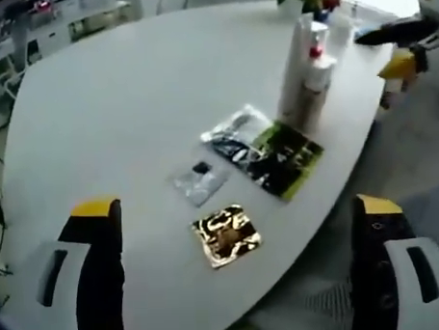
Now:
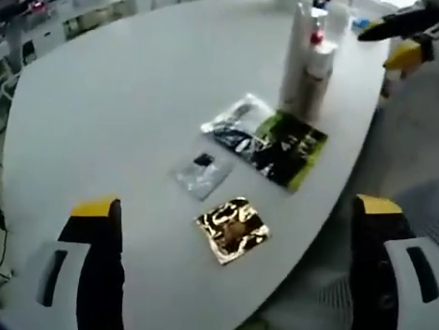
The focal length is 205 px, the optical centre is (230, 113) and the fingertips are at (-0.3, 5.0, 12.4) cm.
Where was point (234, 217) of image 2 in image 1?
[228, 224]
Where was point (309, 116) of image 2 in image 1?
[306, 128]
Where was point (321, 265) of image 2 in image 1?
[311, 273]
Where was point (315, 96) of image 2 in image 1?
[312, 109]
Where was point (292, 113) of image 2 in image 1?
[289, 125]
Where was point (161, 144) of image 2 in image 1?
[161, 150]
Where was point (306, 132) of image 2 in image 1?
[302, 144]
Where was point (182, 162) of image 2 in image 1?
[180, 169]
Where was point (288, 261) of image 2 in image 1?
[279, 268]
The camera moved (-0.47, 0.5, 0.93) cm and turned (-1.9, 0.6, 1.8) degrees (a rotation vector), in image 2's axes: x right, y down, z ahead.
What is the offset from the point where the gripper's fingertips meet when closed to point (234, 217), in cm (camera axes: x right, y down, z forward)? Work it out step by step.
Match in image 1: (228, 224)
Lens distortion: too large to triangulate
Depth ≈ 20.2 cm
Right of the camera ≈ 0.5 cm
Down from the camera ≈ 11.3 cm
Offset = (right, down, depth) - fingertips = (0.5, 11.3, 20.2) - (-0.3, 5.0, 12.4) = (0.8, 6.3, 7.8) cm
Would the fingertips close on that exact spot? no
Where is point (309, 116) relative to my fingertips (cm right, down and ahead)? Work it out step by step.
Match in image 1: (306, 128)
Lens distortion: small
With the camera's turn undone = (306, 128) rotated by (1.9, -0.6, -1.8) degrees = (304, 119)
Disparity in x = 304 - 309 = -5 px, too small to triangulate
Depth ≈ 31.3 cm
Right of the camera ≈ 12.8 cm
Down from the camera ≈ 0.4 cm
Offset = (right, down, depth) - fingertips = (12.8, 0.4, 31.3) - (-0.3, 5.0, 12.4) = (13.1, -4.6, 18.9) cm
Would the fingertips close on that exact spot? no
